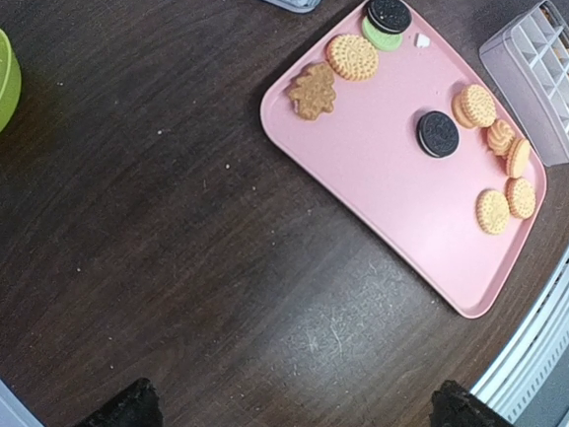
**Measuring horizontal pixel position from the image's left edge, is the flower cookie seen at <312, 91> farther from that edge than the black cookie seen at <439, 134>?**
no

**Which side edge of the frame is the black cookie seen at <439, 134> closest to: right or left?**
right

